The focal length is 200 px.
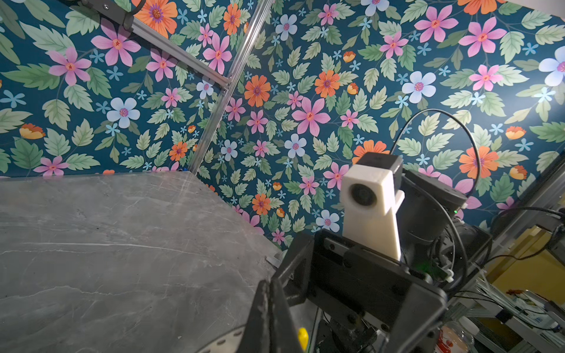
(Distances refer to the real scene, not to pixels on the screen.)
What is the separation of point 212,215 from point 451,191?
0.640m

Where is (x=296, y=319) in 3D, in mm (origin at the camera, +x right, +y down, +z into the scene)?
(67, 345, 514)

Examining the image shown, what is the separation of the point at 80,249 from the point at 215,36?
26.88 inches

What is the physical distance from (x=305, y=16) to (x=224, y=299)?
0.893 m

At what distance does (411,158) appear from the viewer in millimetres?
630

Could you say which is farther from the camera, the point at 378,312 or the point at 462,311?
the point at 462,311

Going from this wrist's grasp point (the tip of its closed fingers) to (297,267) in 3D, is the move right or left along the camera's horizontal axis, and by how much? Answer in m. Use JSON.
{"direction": "right", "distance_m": 0.027}

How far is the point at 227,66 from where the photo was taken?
79.9 centimetres

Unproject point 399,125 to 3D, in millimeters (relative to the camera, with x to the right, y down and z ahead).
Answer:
(414, -161, 636)

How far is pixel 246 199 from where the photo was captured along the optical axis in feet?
2.851

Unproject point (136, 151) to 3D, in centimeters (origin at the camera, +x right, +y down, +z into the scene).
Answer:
(-45.7, -8.5, 66.9)

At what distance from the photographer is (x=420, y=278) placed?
0.501 feet

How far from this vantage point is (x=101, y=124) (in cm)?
54.6

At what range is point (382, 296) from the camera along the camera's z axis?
0.163 m

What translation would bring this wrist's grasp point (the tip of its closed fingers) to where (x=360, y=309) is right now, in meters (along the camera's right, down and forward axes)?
(0.081, 0.060, 0.083)

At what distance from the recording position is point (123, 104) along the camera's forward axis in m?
0.566

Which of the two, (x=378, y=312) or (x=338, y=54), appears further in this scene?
(x=338, y=54)

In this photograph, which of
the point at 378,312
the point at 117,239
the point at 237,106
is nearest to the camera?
the point at 378,312

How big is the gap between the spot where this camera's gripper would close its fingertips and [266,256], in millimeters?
606

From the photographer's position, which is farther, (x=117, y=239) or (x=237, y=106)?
(x=237, y=106)

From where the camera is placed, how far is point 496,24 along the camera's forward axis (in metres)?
0.535

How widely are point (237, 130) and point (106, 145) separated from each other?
45.3 cm

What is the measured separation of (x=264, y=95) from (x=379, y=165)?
732mm

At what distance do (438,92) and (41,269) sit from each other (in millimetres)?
999

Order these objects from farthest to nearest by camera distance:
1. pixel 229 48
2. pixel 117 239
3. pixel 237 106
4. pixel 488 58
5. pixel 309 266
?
pixel 237 106, pixel 229 48, pixel 488 58, pixel 117 239, pixel 309 266

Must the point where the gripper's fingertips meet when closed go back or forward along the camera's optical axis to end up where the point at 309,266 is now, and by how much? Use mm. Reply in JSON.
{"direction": "forward", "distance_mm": 108}

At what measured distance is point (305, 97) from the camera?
2.441ft
